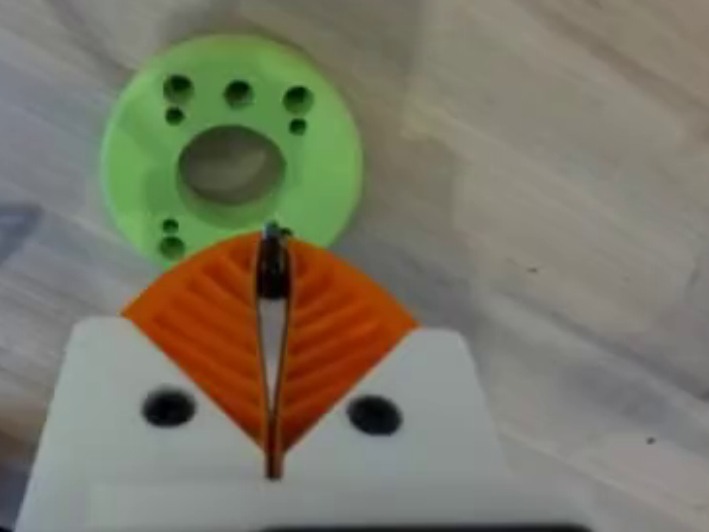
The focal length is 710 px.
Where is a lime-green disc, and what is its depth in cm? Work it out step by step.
Location: (226, 82)
Edges: (102, 159), (356, 130)
Size in pixels = √((356 − 102)² + (159 − 130)²) = 256 px
Actual size ≈ 8.5 cm
Depth = focal length × actual size ÷ size in pixels = 710 × 8.5 ÷ 256 = 23.6 cm
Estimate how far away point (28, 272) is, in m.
0.279
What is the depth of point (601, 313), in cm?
28.9
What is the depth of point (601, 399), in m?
0.309
